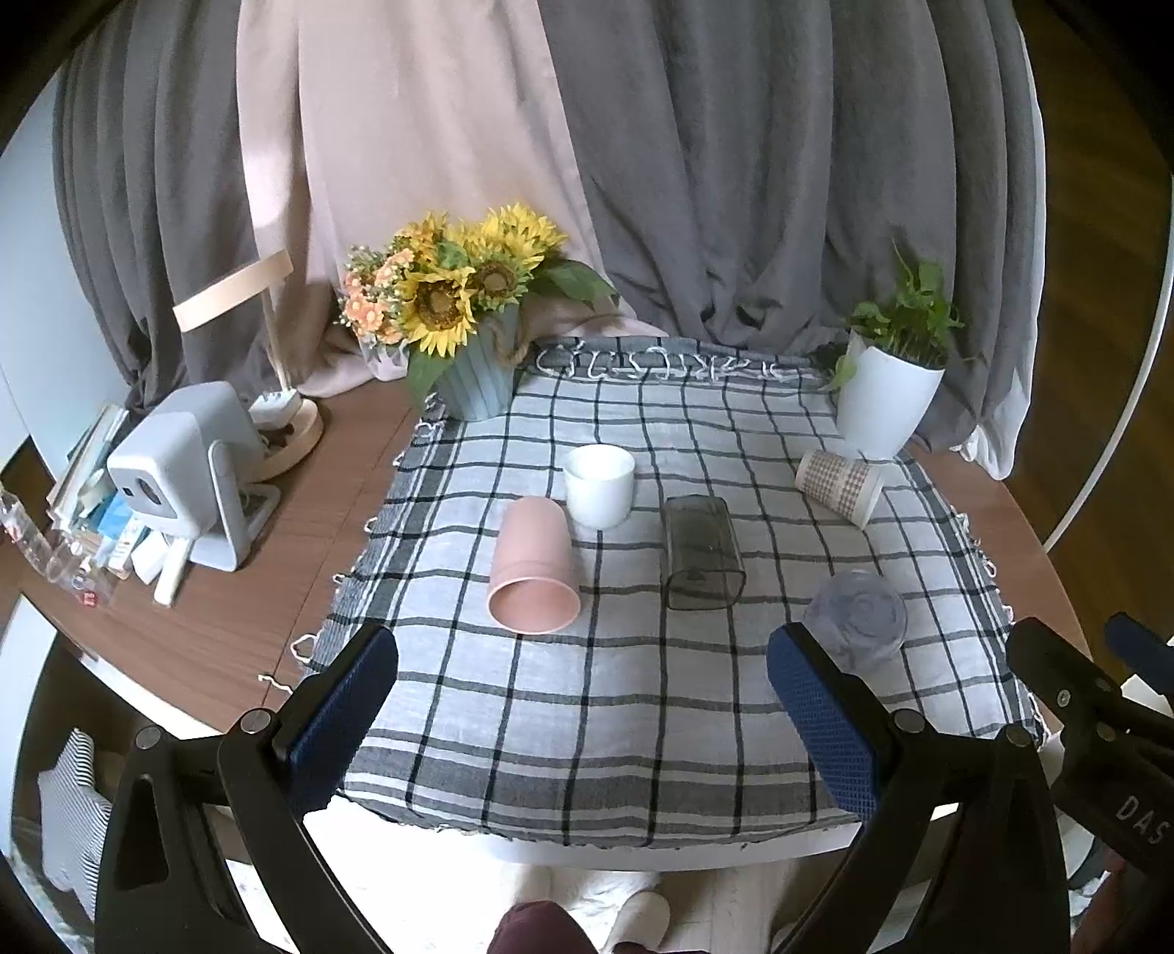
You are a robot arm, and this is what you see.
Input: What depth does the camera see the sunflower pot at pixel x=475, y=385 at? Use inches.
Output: 21.7 in
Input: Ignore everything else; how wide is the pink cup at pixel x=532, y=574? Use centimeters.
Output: 6.5 cm
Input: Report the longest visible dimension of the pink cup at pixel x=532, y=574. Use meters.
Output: 0.120 m
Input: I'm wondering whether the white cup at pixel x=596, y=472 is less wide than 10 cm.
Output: yes
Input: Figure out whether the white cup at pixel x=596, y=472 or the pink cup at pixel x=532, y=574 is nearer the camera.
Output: the pink cup
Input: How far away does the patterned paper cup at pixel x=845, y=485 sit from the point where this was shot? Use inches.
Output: 16.4 in
